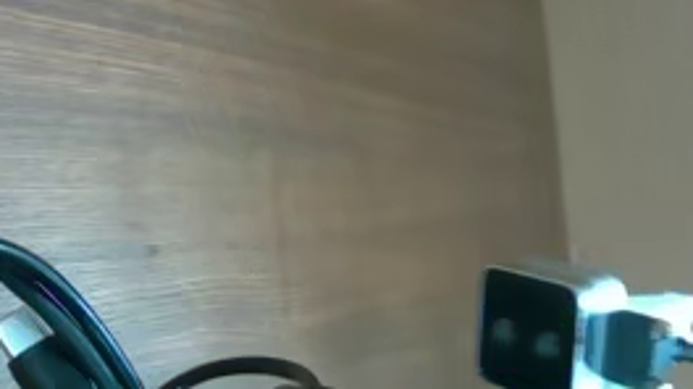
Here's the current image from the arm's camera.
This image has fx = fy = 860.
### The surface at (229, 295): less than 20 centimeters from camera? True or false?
false

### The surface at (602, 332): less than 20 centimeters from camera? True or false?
false

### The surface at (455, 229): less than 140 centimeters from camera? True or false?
true

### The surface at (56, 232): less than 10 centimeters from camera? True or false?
false

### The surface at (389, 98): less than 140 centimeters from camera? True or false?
true

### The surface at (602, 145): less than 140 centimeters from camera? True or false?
true

